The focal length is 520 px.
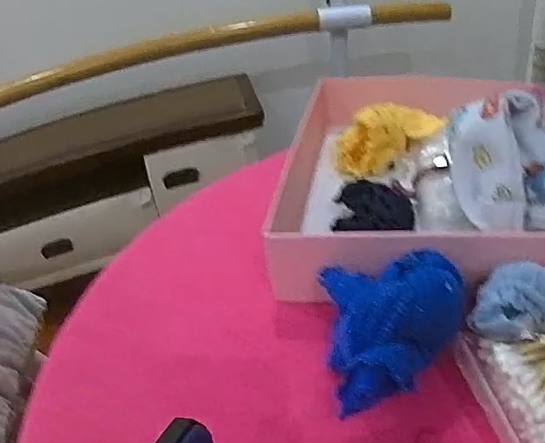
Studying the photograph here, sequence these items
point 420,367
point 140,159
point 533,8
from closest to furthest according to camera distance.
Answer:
1. point 420,367
2. point 140,159
3. point 533,8

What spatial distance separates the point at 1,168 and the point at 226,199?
1.166 metres

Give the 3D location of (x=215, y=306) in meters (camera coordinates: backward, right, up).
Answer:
(-0.346, -0.038, -0.054)

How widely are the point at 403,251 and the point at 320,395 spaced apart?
0.312 feet

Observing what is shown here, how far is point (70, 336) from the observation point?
1.130 feet

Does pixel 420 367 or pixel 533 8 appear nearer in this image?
pixel 420 367

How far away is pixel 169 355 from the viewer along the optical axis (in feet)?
1.041

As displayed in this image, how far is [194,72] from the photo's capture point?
5.182 ft

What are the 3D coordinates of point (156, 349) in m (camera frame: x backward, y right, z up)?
(-0.322, -0.075, -0.076)

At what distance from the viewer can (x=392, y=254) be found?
0.995ft

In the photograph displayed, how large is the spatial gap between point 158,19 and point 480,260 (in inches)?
55.55

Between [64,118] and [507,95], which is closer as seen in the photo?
[507,95]

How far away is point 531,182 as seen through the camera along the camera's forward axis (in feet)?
1.041

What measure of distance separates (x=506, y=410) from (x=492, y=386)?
0.015 m

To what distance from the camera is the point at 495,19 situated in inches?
65.15

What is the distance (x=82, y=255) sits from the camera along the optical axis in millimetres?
1440

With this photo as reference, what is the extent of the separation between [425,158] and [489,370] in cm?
19.1

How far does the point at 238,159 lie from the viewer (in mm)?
1403

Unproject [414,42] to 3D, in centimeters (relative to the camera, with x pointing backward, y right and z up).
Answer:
(-167.2, 44.5, 60.4)

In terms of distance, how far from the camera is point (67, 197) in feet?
4.496

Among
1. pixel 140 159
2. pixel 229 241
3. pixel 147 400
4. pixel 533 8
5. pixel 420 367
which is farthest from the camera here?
pixel 533 8

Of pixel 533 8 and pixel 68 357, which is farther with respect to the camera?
pixel 533 8

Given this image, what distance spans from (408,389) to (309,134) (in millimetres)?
260
